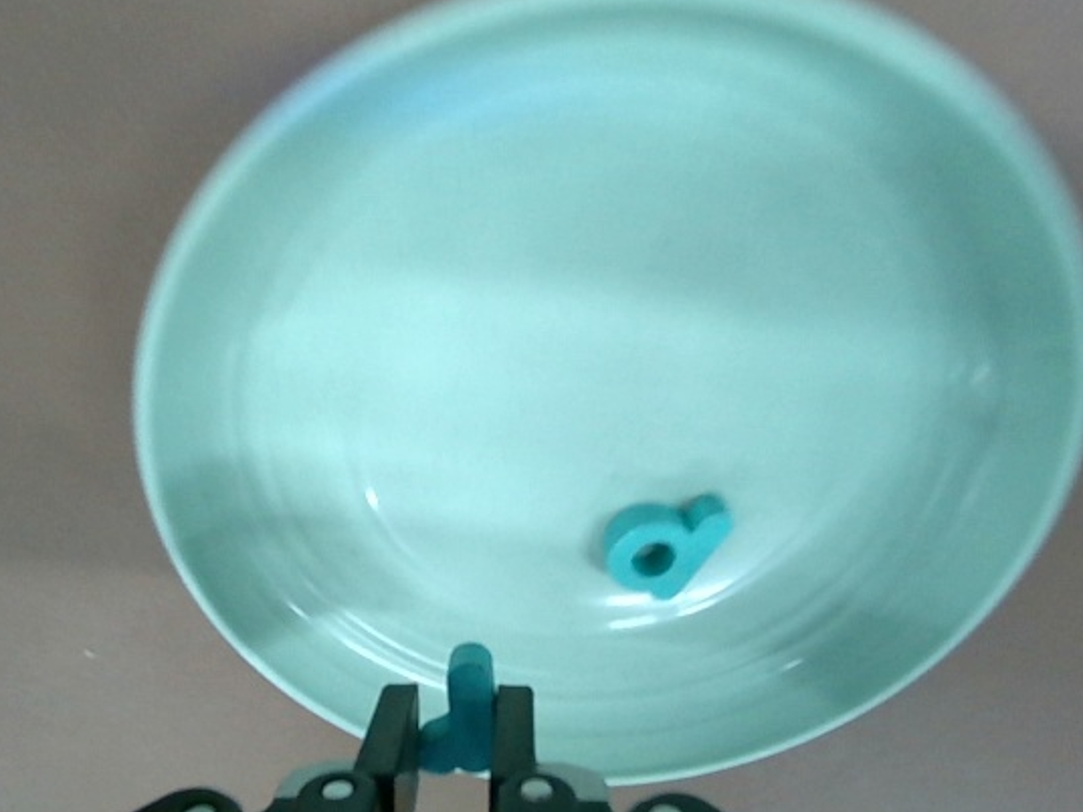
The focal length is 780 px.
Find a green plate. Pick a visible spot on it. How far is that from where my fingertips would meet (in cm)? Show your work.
Where the fingertips would meet: pixel (460, 734), depth ≈ 16.4 cm
Green plate: pixel (667, 263), depth ≈ 16.1 cm
Forward = object depth - fingertip depth = 16.1 - 16.4 = -0.3 cm
Right of the fingertips ≈ 4.3 cm
Down from the fingertips ≈ -9.8 cm
Total distance = √(forward² + right² + down²) = √((-0.3)² + 4.3² + (-9.8)²) = 10.7 cm
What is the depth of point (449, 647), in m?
0.216
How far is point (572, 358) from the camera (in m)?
0.173
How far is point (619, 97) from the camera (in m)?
0.141
